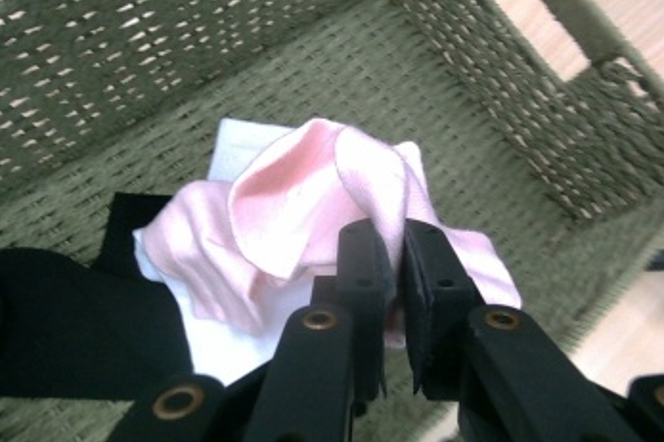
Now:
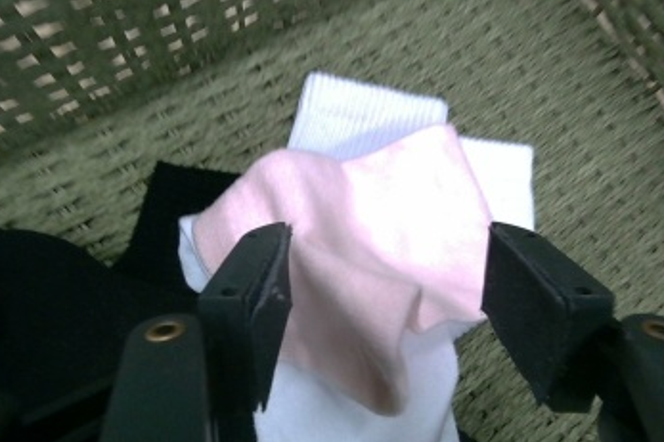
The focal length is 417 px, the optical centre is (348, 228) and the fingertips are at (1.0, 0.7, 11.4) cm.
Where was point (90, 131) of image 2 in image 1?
[65, 173]
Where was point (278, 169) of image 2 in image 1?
[192, 195]
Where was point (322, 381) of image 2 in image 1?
[232, 327]
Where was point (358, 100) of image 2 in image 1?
[258, 136]
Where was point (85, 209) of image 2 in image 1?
[65, 230]
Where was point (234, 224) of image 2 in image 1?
[167, 233]
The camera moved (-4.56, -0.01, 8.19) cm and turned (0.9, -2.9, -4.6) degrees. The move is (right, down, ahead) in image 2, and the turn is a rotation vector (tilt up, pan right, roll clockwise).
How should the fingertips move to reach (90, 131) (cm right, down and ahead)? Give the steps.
Match in image 1: (65, 173)
Lens distortion: small
Without the rotation = (65, 173) rotated by (-0.9, 2.9, 4.6) degrees = (100, 160)
Shift in y = 160 - 131 = 29 px
Pixels from centre = 160 - 228 = -68 px
Depth = (focal length * move down - pixels from centre * move ahead) / shift = (417 * (-0.01) - (-68) * 8.19) / 29 = (-4.17 - (-556.92)) / 29 = 552.75 / 29 = 19.1 cm
Right of the camera = (x - centre x) * depth / focal length = (90 - 348) * 19.1 / 417 = -11.8 cm
Down from the camera = (y - centre y) * depth / focal length = (131 - 228) * 19.1 / 417 = -4.4 cm
From the fingertips = (right, down, depth) - fingertips = (-11.8, -4.4, 19.1) - (1.0, 0.7, 11.4) = (-12.8, -5.1, 7.7) cm
Would closing now pinch that exact spot? no
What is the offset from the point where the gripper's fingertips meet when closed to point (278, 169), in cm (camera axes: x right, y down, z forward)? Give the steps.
Match in image 1: (192, 195)
Lens distortion: small
Without the rotation = (192, 195) rotated by (-0.9, 2.9, 4.6) degrees = (219, 191)
Shift in x = 219 - 278 = -59 px
Pixels from centre = 219 - 348 = -129 px
Depth = (focal length * move right - pixels from centre * move ahead) / shift = (417 * (-4.56) - (-129) * 8.19) / (-59) = (-1901.52 - (-1056.51)) / (-59) = -845.01 / (-59) = 14.3 cm
Right of the camera = (x - centre x) * depth / focal length = (278 - 348) * 14.3 / 417 = -2.4 cm
Down from the camera = (y - centre y) * depth / focal length = (169 - 228) * 14.3 / 417 = -2.0 cm
From the fingertips = (right, down, depth) - fingertips = (-2.4, -2.0, 14.3) - (1.0, 0.7, 11.4) = (-3.4, -2.7, 2.9) cm
Would closing now pinch that exact spot? no
